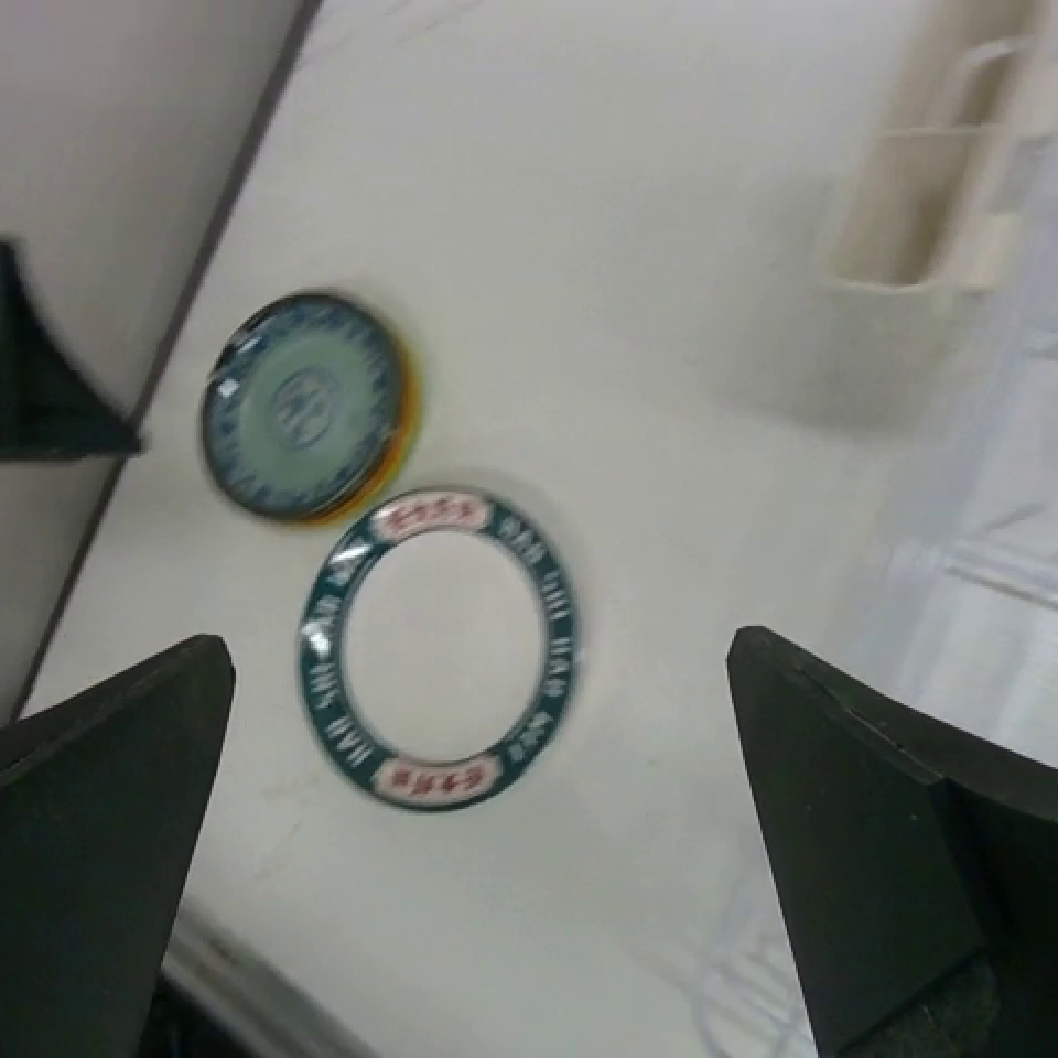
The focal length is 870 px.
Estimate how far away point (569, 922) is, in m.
0.445
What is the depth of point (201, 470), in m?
0.622
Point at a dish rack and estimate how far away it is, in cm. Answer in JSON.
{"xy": [1030, 600], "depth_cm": 38.2}
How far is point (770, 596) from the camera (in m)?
0.432
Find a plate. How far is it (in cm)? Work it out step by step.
Position in the image: (311, 386)
Endpoints: (258, 514), (360, 309)
Size in the image = √((360 − 258)² + (514 − 309)²) = 229 px
True size ≈ 14.3 cm
Distance = focal length × true size / size in the image = 870 × 14.3 / 229 = 54.3 cm
